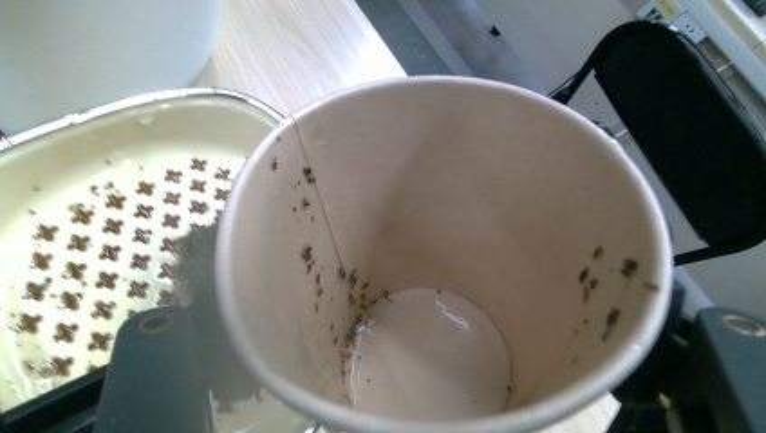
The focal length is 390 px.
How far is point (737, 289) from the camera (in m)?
1.28
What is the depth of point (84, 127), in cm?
14.7
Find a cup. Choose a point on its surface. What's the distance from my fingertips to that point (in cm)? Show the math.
Where the fingertips would meet: at (413, 238), depth ≈ 11.2 cm
Cup: at (504, 208), depth ≈ 11.7 cm
Forward = object depth − fingertip depth = 11.7 − 11.2 = 0.5 cm
Right of the fingertips ≈ 2.8 cm
Down from the fingertips ≈ -0.9 cm
Total distance = √(forward² + right² + down²) = √(0.5² + 2.8² + (-0.9)²) = 3.0 cm
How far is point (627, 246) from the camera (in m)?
0.07
